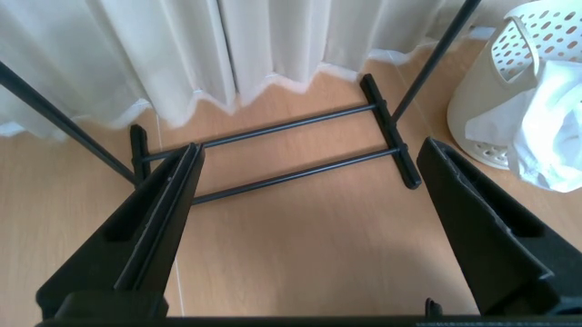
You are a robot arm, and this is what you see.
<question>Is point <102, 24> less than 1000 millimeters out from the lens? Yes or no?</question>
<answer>yes</answer>
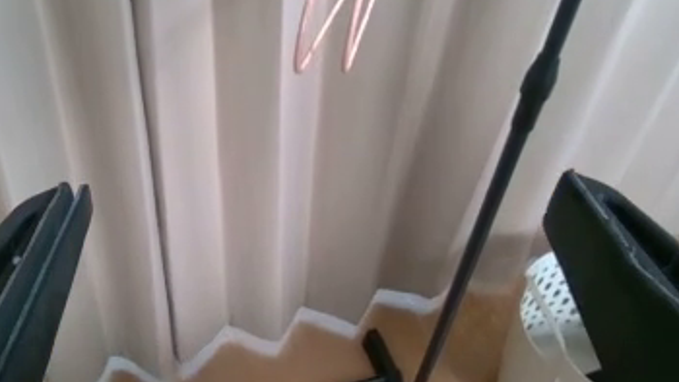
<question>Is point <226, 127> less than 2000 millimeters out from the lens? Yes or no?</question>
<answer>yes</answer>
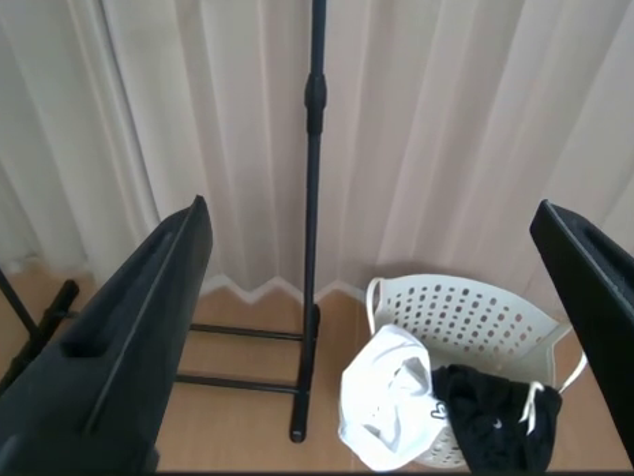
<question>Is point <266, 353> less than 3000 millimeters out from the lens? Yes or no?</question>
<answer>yes</answer>
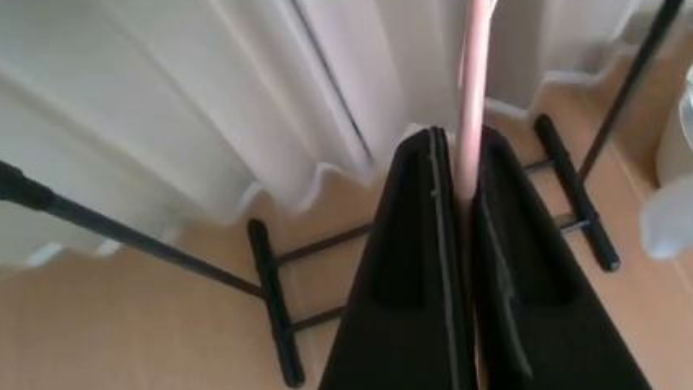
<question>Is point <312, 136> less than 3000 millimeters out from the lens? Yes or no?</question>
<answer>yes</answer>
